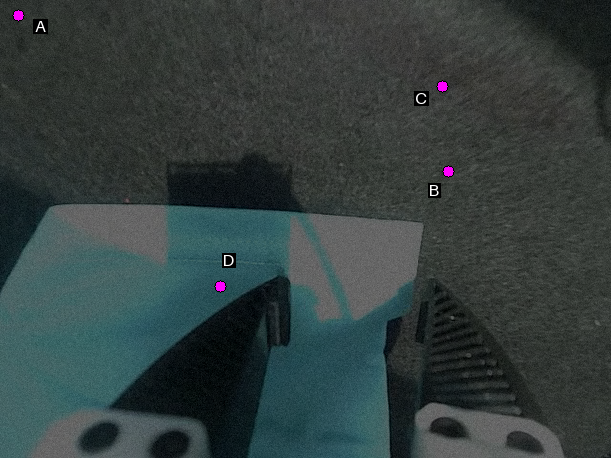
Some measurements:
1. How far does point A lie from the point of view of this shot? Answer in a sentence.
It's roughly 0.130 metres from the lens.
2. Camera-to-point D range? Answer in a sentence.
It's roughly 0.138 metres from the lens.
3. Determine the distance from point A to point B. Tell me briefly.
About 0.141 metres.
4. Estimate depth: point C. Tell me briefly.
Around 0.134 metres.
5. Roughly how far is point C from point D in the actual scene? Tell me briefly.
Close to 0.093 metres.
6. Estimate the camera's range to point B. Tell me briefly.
About 0.141 metres.
